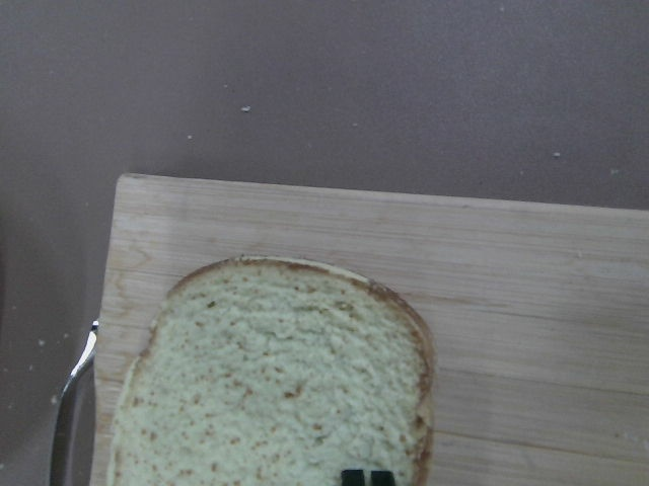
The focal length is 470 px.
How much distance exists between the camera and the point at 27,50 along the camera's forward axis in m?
0.238

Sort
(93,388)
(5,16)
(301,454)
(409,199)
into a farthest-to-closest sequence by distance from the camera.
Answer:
(5,16) → (93,388) → (409,199) → (301,454)

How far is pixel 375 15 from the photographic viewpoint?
21.1 centimetres

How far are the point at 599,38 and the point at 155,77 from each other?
0.198 meters

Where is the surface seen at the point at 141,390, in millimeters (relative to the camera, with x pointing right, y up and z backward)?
(-69, -56, -175)

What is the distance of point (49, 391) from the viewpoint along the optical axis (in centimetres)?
21.7

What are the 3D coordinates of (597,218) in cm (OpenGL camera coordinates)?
(10.0, 0.9, -17.2)

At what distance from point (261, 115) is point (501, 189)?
4.35 inches

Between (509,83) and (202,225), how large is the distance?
0.467 feet

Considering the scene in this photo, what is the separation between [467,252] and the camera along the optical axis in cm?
17.8

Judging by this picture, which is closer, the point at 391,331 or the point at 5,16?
the point at 391,331

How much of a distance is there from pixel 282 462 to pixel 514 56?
186 millimetres

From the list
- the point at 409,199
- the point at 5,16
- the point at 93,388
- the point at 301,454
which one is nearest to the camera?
the point at 301,454

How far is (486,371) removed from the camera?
17.3 cm

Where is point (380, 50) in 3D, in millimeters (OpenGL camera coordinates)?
(24, 85, -209)

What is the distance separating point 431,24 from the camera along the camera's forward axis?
0.677ft

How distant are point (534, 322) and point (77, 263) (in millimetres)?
201

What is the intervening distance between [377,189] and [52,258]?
15.8cm

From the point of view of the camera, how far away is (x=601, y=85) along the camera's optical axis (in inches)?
7.59

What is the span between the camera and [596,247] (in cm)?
17.2

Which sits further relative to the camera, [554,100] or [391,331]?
[554,100]

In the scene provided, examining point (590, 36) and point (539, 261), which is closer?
point (539, 261)

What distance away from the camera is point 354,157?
0.206 m
